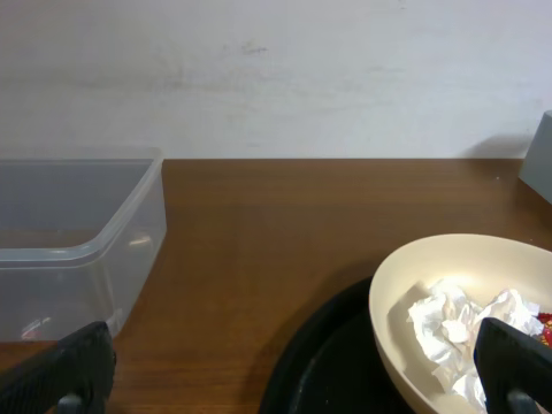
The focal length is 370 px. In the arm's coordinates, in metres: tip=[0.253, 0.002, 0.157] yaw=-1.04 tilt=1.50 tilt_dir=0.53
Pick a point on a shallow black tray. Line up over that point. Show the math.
Shallow black tray: at (328, 375)
Where the gripper would land: below the picture
Gap right in the picture ≈ 0.026 m
Gap up in the picture ≈ 0.110 m
Picture right, in the arm's axes = (cos(yaw), sin(yaw)) = (cos(-1.04), sin(-1.04)) = (0.506, -0.862)
Picture up, in the arm's axes = (-sin(yaw), cos(yaw)) = (0.862, 0.506)
Move = gap right · picture right + gap up · picture up = 0.026 · (0.506, -0.862) + 0.110 · (0.862, 0.506) = (0.108, 0.033) m
New position = tip + move = (0.253, 0.002) + (0.108, 0.033) = (0.361, 0.035) m
Distance to move = √(0.108² + 0.033²) = 0.113 m
Already lined up (within 0.02 m)? 0.113 ≥ 0.02, so no
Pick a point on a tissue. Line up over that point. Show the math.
Tissue: at (446, 316)
Where the gripper would land: below the picture
Gap right in the picture ≈ 0.117 m
Gap up in the picture ≈ 0.140 m
Picture right, in the arm's axes = (cos(yaw), sin(yaw)) = (cos(-1.04), sin(-1.04)) = (0.506, -0.862)
Picture up, in the arm's axes = (-sin(yaw), cos(yaw)) = (0.862, 0.506)
Move = gap right · picture right + gap up · picture up = 0.117 · (0.506, -0.862) + 0.140 · (0.862, 0.506) = (0.180, -0.030) m
New position = tip + move = (0.253, 0.002) + (0.180, -0.030) = (0.433, -0.028) m
Distance to move = √(0.180² + (-0.030)²) = 0.182 m
Already lined up (within 0.02 m)? 0.182 ≥ 0.02, so no
